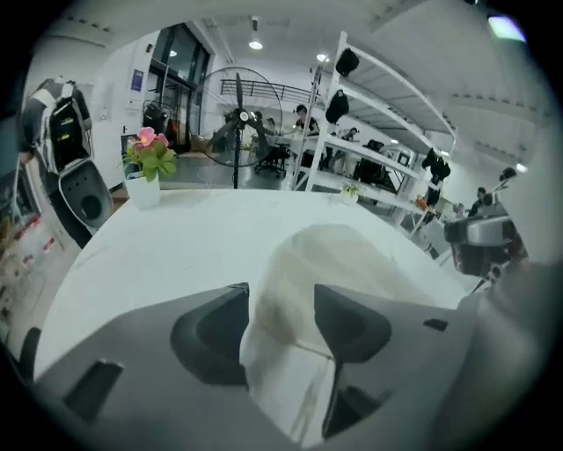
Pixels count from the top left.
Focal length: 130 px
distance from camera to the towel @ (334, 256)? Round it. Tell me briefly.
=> The camera depth at the towel @ (334, 256) is 8 inches.
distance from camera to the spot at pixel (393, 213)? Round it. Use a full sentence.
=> The camera depth at the spot at pixel (393, 213) is 79 inches.
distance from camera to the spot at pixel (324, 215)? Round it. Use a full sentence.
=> The camera depth at the spot at pixel (324, 215) is 12 inches.
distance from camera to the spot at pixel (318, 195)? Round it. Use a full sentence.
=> The camera depth at the spot at pixel (318, 195) is 17 inches.
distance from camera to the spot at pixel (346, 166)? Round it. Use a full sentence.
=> The camera depth at the spot at pixel (346, 166) is 157 inches.
